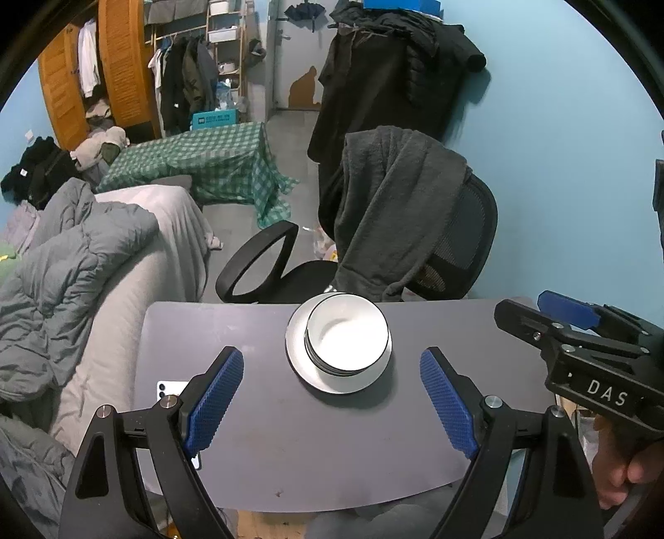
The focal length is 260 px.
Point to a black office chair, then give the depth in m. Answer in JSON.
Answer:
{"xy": [457, 245], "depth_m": 0.536}

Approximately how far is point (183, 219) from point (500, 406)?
1.150m

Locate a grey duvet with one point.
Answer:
(75, 265)

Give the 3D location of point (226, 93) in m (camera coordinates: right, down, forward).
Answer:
(-0.722, -1.293, 1.306)

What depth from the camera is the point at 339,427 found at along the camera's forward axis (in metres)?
0.355

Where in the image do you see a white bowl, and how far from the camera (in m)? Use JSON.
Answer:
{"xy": [349, 338], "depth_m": 0.325}

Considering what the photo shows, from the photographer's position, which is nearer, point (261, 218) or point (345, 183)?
point (345, 183)

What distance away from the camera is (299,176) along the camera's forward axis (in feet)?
5.451

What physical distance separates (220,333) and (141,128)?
208.9 centimetres

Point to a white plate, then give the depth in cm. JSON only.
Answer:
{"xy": [336, 384], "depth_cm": 34.4}

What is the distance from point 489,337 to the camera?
46.6cm

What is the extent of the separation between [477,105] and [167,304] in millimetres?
1075

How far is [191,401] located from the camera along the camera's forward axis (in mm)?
75

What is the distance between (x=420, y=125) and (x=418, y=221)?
1.908 ft

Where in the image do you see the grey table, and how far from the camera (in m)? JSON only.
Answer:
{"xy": [291, 448], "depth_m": 0.328}

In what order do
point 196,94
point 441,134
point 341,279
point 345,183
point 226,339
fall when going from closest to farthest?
point 226,339 → point 345,183 → point 341,279 → point 441,134 → point 196,94

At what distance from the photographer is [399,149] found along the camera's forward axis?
1.557 feet

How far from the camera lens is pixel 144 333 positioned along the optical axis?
1.234 feet

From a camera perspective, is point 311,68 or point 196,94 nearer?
point 196,94

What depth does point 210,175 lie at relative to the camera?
1.250 metres

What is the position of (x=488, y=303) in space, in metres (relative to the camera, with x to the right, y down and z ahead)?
(0.364, 0.055, 0.510)

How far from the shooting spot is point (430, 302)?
1.620ft
